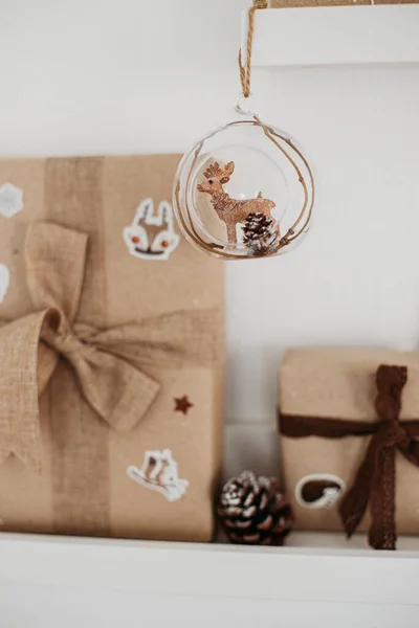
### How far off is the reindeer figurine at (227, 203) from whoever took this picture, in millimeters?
Roughly 676mm.

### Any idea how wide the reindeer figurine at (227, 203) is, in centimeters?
I'd say 4.1cm.

